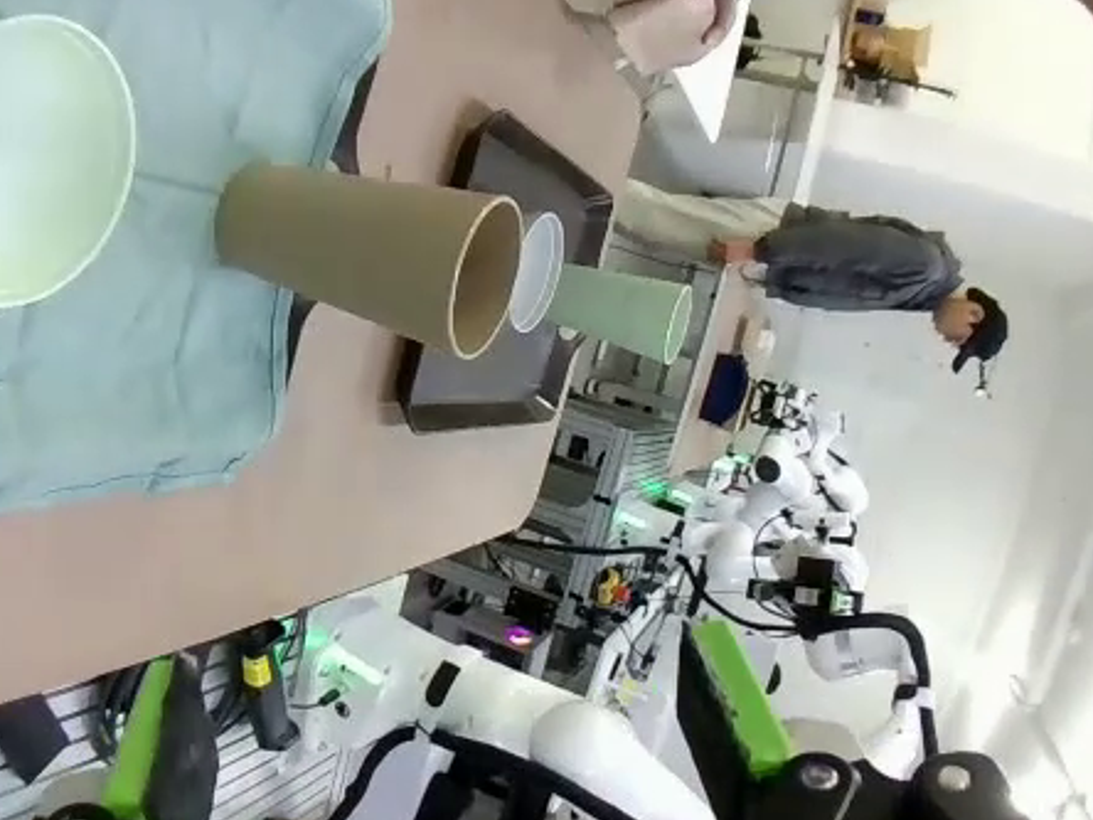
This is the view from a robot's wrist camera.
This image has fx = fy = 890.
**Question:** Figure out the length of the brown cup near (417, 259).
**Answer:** ~17.2 centimeters

